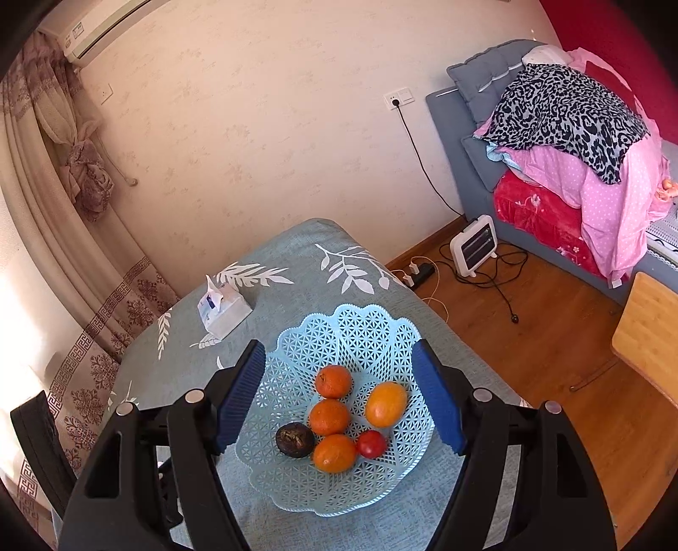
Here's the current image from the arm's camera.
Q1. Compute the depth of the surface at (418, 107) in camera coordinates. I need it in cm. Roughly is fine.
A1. 117 cm

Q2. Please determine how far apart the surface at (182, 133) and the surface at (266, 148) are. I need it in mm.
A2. 426 mm

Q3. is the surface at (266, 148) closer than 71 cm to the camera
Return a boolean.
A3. False

